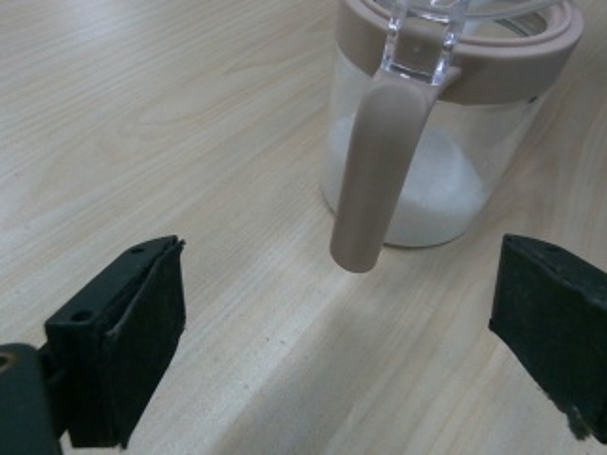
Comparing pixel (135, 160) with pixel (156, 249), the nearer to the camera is pixel (156, 249).
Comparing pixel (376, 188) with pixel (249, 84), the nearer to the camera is pixel (376, 188).
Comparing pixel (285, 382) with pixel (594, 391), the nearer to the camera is pixel (594, 391).
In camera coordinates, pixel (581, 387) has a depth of 7.0 cm.
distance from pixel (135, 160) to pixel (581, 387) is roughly 20.5 cm
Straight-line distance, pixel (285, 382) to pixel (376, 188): 7.6 cm.
